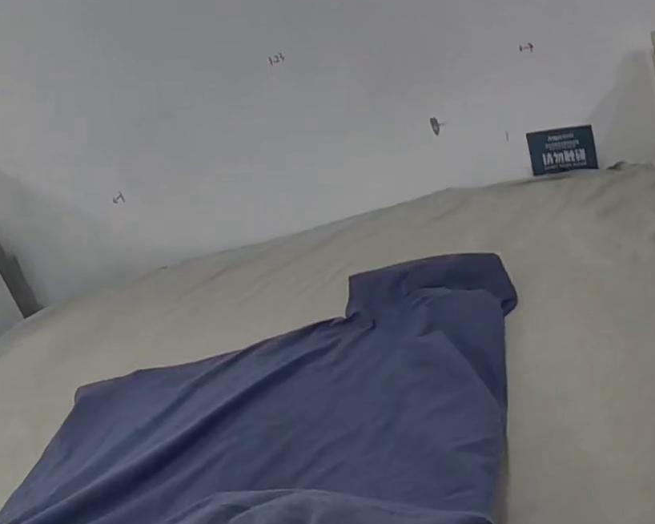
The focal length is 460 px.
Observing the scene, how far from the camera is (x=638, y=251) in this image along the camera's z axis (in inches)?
20.61

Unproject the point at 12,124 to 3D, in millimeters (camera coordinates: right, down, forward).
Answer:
(-1104, -562, 1364)

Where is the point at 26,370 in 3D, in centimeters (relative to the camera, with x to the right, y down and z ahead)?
(-68.2, 20.8, 86.0)

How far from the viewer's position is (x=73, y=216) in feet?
4.755

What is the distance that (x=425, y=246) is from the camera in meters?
0.777

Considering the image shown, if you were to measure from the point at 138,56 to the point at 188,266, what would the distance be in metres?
0.654

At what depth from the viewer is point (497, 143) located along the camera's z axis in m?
1.107

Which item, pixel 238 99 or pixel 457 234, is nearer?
pixel 457 234

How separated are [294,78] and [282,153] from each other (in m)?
0.208

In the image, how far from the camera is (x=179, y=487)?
1.106ft

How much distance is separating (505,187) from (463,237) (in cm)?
34.6

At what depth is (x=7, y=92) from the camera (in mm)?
1322

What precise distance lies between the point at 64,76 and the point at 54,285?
795 millimetres

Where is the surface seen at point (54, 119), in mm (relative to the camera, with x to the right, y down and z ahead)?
(-889, -525, 1329)

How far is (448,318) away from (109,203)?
1288 millimetres

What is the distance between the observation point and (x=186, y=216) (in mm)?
1362

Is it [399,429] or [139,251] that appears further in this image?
[139,251]

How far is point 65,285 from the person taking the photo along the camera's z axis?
1.568 m

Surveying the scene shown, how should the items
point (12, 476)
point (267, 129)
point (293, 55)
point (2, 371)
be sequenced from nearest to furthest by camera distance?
point (12, 476), point (2, 371), point (293, 55), point (267, 129)

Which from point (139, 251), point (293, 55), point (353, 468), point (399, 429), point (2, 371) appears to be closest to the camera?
point (353, 468)

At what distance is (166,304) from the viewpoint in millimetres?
940

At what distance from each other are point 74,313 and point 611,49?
5.276ft

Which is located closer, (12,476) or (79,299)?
(12,476)
